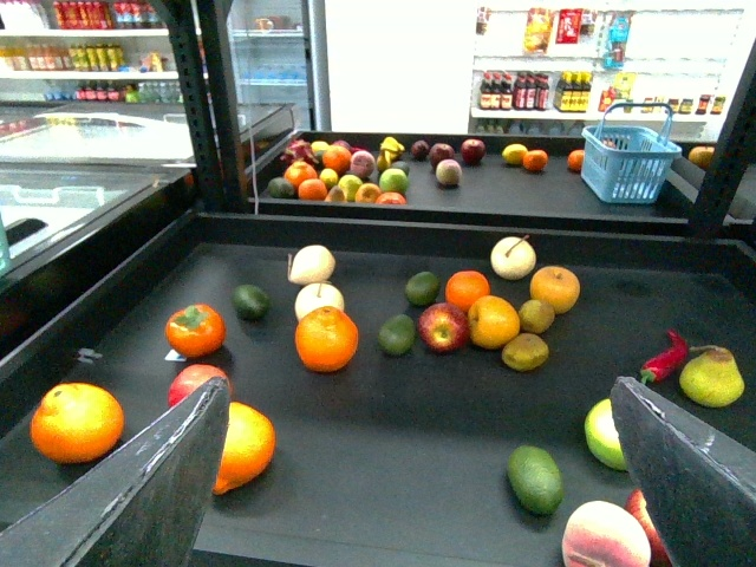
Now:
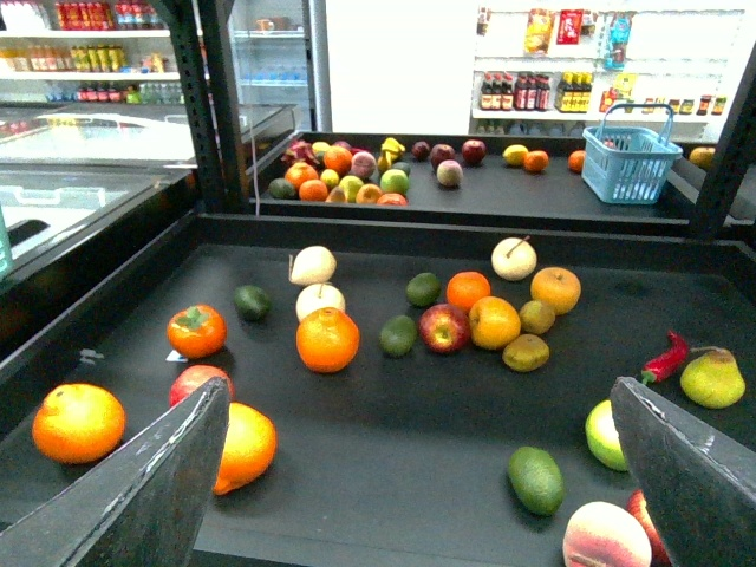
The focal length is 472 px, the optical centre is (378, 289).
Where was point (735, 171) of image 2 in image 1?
[734, 170]
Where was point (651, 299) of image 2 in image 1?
[650, 298]
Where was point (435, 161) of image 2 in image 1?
[434, 160]
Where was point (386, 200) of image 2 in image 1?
[385, 199]
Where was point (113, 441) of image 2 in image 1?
[112, 440]
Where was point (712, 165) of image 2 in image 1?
[711, 165]
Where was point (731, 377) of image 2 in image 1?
[730, 376]
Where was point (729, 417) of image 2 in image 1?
[728, 416]
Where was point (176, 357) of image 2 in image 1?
[175, 356]
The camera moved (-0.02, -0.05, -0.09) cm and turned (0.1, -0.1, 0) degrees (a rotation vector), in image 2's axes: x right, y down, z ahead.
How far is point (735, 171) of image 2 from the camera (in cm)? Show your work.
Same point in image 1: (734, 170)
Lens distortion: small
Corrected for the turn = (734, 170) rotated by (-0.1, 0.1, 0) degrees = (735, 171)
Shift in x = 735 − 735 = 0 px, too small to triangulate
Depth by eye ≈ 90.0 cm
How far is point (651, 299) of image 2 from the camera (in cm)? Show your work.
Same point in image 1: (650, 298)
Lens distortion: small
Corrected for the turn = (650, 298) rotated by (-0.1, 0.1, 0) degrees = (651, 299)
Shift in x = 651 − 651 = 0 px, too small to triangulate
Depth by eye ≈ 88.1 cm
